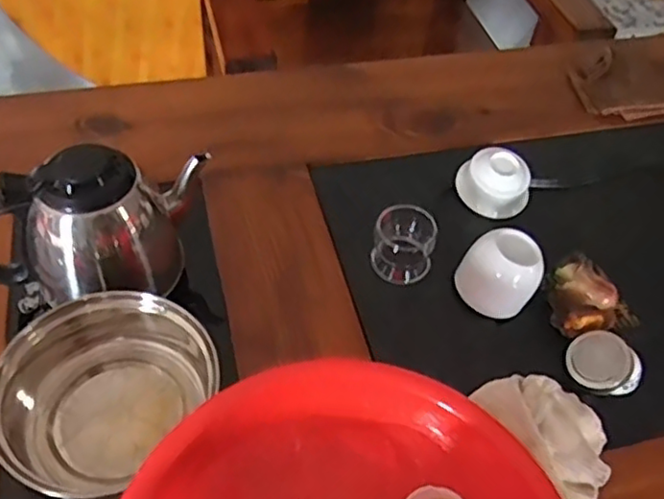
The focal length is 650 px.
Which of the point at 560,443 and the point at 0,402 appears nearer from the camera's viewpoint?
the point at 0,402

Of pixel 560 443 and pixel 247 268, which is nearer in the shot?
pixel 560 443

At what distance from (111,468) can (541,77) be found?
69.6 cm

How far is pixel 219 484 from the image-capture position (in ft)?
1.498

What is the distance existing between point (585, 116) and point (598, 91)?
1.54 inches

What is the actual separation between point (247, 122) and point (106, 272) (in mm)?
306

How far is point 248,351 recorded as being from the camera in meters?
0.608

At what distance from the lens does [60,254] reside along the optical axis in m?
0.559

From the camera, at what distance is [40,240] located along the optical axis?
21.87 inches

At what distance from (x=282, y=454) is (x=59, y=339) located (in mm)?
184

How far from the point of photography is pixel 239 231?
27.05 inches

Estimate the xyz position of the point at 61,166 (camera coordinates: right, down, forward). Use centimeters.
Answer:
(-22.0, -6.7, 52.9)

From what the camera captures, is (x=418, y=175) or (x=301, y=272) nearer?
(x=301, y=272)

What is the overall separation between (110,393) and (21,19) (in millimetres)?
1360

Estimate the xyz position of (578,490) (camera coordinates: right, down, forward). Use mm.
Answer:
(200, 196, 529)

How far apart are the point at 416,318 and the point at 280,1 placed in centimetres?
108.5

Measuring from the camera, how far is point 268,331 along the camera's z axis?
614 millimetres

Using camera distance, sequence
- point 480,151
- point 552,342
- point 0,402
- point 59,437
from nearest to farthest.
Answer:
point 0,402, point 59,437, point 552,342, point 480,151

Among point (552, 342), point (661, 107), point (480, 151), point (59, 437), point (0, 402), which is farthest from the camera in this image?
point (661, 107)

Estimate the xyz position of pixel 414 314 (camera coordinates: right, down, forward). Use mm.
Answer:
(82, 65, 650)

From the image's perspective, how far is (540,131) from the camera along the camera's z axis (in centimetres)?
85.1

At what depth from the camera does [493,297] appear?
64.0cm

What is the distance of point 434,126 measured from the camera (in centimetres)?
82.6
